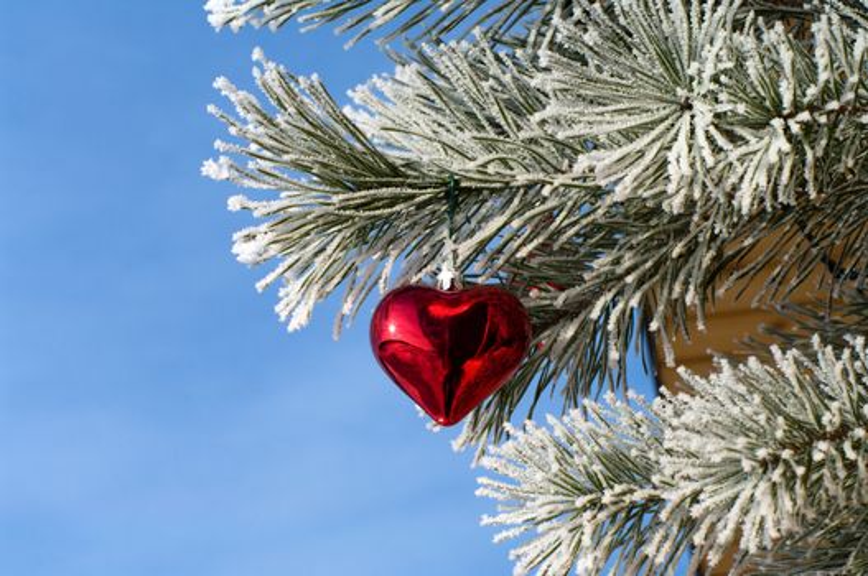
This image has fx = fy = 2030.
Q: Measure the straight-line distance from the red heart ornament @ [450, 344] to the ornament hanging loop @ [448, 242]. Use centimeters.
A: Roughly 5 centimeters.
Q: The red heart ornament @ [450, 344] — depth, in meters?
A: About 0.89 meters from the camera.
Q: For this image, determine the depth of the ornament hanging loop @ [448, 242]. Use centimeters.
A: Looks like 87 centimeters.
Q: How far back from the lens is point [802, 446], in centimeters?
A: 82 centimeters from the camera.
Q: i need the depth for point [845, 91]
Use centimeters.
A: It's about 79 centimeters away.
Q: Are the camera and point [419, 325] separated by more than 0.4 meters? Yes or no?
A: Yes
